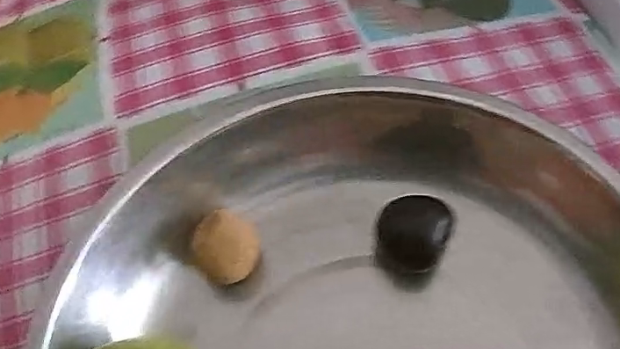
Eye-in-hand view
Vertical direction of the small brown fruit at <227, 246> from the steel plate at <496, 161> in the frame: down
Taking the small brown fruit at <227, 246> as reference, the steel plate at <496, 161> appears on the right side in the photo.
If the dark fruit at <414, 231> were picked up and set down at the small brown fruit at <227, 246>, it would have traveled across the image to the left.
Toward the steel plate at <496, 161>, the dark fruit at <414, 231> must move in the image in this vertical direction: up.
